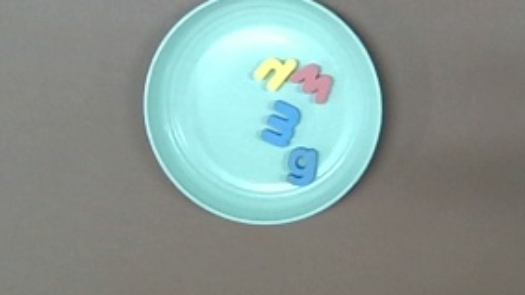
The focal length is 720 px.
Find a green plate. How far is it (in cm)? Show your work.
Location: (260, 93)
Edges: (145, 106), (381, 106)
Size in the image = 381 - 145 = 236 px
Physical size: about 19.7 cm
Depth = focal length * physical size / size in the image = 720 * 19.7 / 236 = 60.1 cm
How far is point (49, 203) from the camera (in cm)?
64.0
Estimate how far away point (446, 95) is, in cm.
61.7
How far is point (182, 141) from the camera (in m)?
0.618
